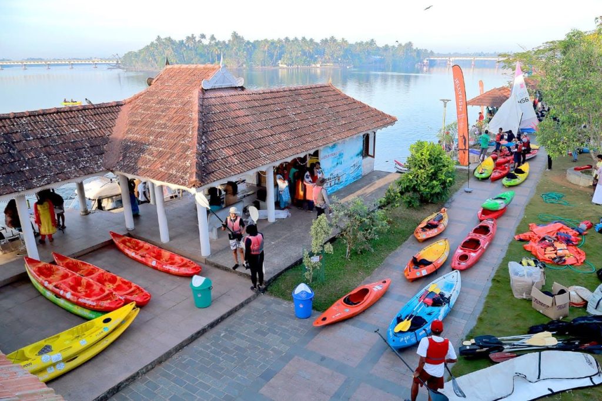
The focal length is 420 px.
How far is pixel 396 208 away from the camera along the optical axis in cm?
1680

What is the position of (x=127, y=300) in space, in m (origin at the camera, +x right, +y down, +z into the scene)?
(-4.10, 2.35, 10.04)

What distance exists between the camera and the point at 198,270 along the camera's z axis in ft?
38.3

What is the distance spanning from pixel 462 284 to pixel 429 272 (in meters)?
0.89

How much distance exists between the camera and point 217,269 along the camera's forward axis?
39.8ft

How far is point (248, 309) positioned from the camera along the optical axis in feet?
34.1

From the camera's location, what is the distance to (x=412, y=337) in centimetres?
846

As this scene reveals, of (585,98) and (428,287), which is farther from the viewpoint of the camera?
(585,98)

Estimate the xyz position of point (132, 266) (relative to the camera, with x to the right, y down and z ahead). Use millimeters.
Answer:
(-4927, 1917, 12430)

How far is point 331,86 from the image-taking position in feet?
70.0

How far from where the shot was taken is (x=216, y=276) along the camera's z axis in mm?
11742

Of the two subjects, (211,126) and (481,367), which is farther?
(211,126)

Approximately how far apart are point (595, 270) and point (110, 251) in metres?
14.0

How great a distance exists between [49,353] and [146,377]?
185 cm

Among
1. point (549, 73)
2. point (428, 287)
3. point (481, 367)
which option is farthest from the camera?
point (549, 73)

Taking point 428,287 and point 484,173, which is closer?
point 428,287

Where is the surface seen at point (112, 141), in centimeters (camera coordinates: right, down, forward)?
(-626, -194, 1412)

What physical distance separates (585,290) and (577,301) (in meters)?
0.39

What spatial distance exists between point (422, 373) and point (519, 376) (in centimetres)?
193

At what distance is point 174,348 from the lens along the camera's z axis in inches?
348

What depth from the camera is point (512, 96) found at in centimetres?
2355

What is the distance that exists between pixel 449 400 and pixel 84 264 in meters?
9.65

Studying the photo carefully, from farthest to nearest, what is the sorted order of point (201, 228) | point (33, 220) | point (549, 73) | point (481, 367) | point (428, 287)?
point (549, 73), point (33, 220), point (201, 228), point (428, 287), point (481, 367)
